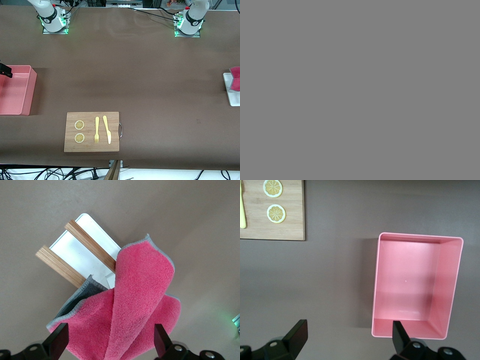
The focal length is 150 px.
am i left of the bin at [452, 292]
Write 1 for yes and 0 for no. 1
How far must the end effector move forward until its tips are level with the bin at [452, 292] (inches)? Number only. 10.8
